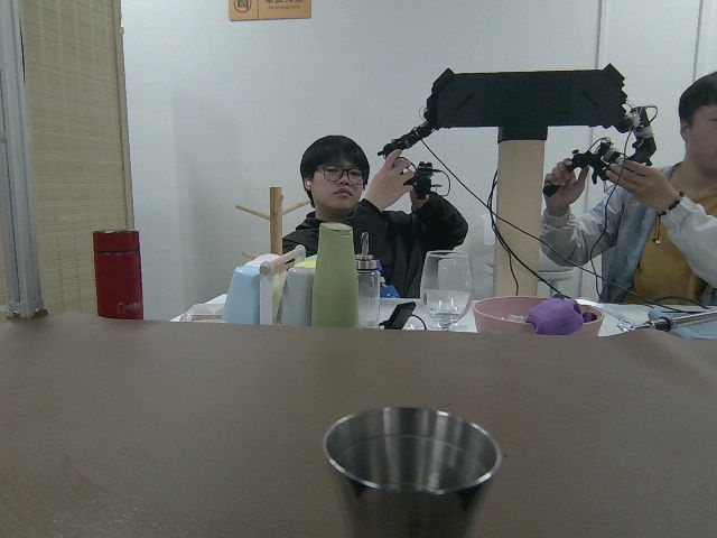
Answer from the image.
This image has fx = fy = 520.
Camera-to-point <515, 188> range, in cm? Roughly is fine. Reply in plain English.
Looks like 120 cm.

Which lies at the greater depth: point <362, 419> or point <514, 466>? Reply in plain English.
Probably point <514, 466>.

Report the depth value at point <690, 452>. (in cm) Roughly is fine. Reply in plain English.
Depth: 37 cm.

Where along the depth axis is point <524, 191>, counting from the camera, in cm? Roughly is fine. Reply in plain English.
I'd say 120 cm.

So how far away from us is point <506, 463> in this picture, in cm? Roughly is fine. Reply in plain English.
Approximately 35 cm.

